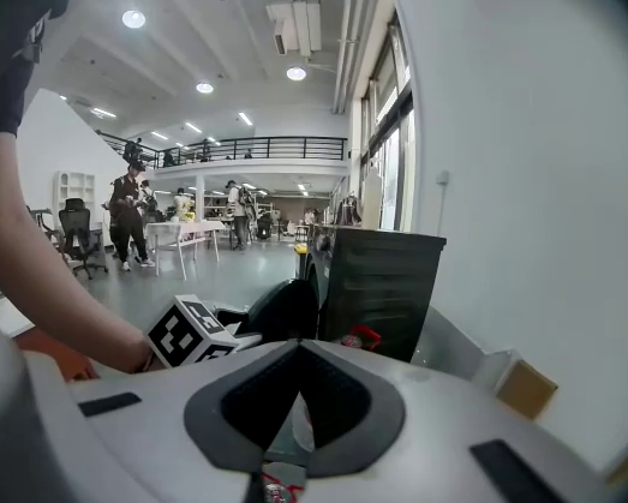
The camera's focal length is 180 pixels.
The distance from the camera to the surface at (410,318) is 0.745 m.
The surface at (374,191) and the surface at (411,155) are 2.037 m apart.
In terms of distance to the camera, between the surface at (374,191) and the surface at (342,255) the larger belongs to the surface at (374,191).
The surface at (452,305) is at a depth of 0.943 m.
